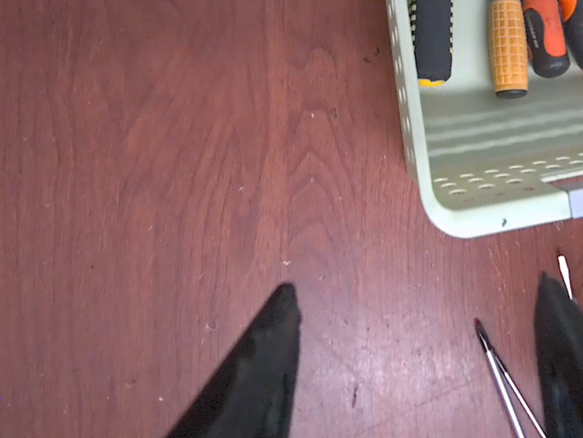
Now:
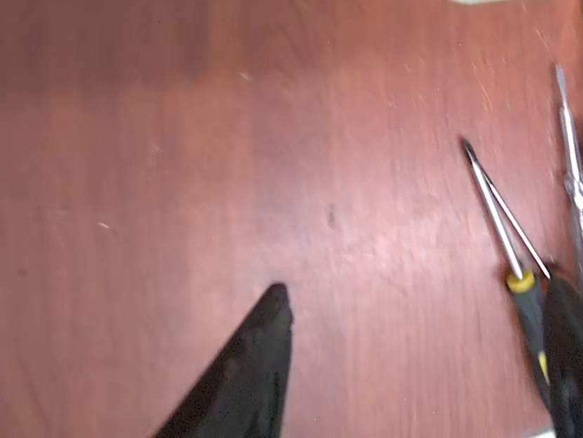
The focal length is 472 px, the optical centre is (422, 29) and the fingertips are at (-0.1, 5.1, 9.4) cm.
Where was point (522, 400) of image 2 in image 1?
out of view
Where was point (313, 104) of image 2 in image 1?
[342, 287]
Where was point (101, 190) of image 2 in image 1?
[161, 366]
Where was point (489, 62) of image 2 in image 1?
[504, 245]
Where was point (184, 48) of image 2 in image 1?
[237, 238]
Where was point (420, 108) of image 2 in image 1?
[438, 289]
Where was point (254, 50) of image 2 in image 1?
[294, 239]
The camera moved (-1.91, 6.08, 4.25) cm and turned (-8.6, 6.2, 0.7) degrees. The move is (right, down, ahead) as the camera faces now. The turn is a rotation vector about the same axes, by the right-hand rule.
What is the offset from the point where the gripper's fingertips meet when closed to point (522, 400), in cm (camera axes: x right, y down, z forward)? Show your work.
Match in image 1: out of view, so can't triangulate
Depth ~ 25.8 cm
Right of the camera ~ 5.5 cm
Down from the camera ~ 18.9 cm
Offset = (right, down, depth) - fingertips = (5.5, 18.9, 25.8) - (-0.1, 5.1, 9.4) = (5.6, 13.8, 16.4) cm
Would the fingertips close on that exact spot? no
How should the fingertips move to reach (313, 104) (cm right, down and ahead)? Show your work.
Match in image 1: (342, 287)
Lens distortion: small, but non-square pixels can throw off triangulation
Depth ~ 23.1 cm
Right of the camera ~ -5.3 cm
Down from the camera ~ 3.4 cm
Offset = (right, down, depth) - fingertips = (-5.3, 3.4, 23.1) - (-0.1, 5.1, 9.4) = (-5.2, -1.7, 13.7) cm
Would the fingertips close on that exact spot? no
